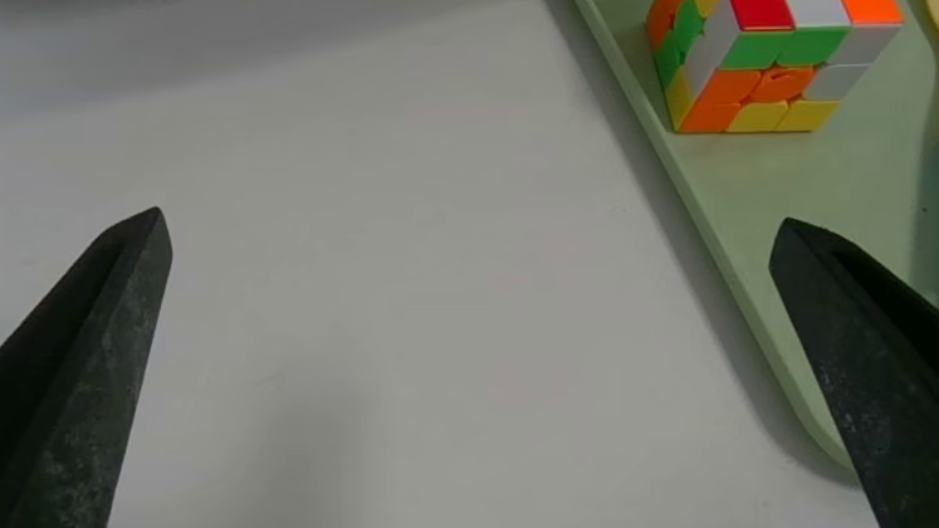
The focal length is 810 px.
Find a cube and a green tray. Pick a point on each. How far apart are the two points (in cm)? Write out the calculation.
Cube: pixel (773, 9), depth ≈ 25.0 cm
Green tray: pixel (856, 176), depth ≈ 29.2 cm
Gap in the image plane ≈ 6.8 cm
Depth gap = 29.2 − 25.0 = 4.2 cm
Total distance = √(gap in the image plane² + depth gap²) = √(6.8² + 4.2²) = 8.0 cm
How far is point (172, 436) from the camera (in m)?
0.240
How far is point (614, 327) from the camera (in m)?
0.263
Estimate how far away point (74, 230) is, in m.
0.269
